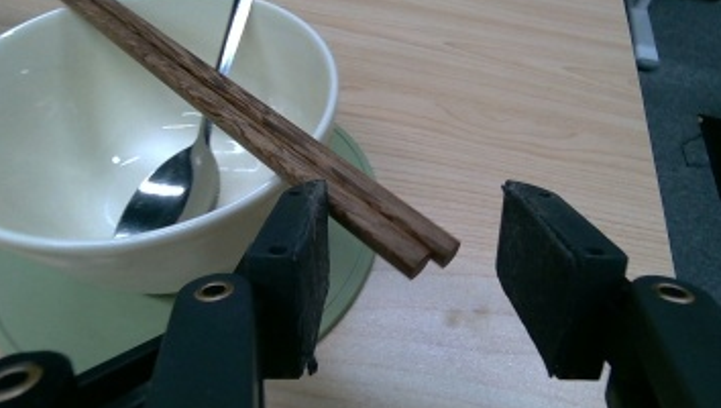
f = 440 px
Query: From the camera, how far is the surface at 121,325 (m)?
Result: about 0.161 m
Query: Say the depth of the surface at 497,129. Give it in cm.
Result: about 23.4 cm
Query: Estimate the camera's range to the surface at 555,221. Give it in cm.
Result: about 8.0 cm
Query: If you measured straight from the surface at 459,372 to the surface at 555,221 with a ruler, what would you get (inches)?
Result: about 3.7 in
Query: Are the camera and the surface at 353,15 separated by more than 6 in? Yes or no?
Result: yes
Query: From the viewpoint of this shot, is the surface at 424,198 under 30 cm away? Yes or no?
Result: yes
